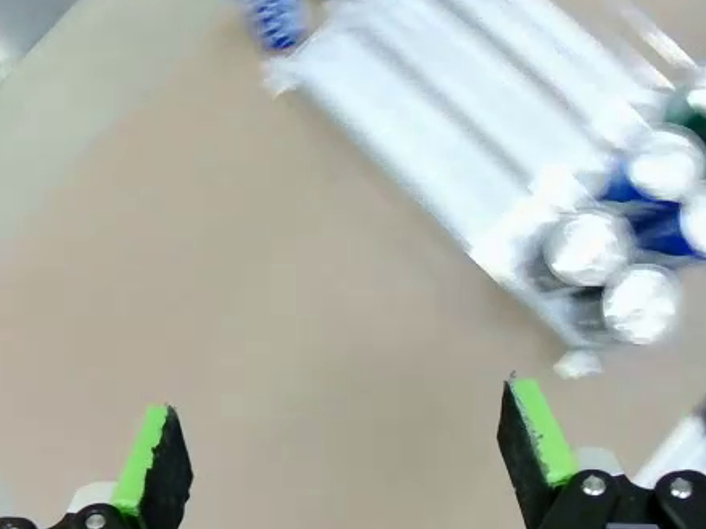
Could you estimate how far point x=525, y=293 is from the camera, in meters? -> approximately 0.471 m
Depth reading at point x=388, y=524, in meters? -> approximately 0.468 m
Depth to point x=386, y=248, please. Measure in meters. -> approximately 0.493 m
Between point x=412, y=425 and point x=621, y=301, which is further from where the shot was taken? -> point x=412, y=425
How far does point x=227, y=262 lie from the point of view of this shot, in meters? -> approximately 0.506 m
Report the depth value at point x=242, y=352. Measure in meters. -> approximately 0.496 m
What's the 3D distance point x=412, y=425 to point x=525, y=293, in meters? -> approximately 0.144 m
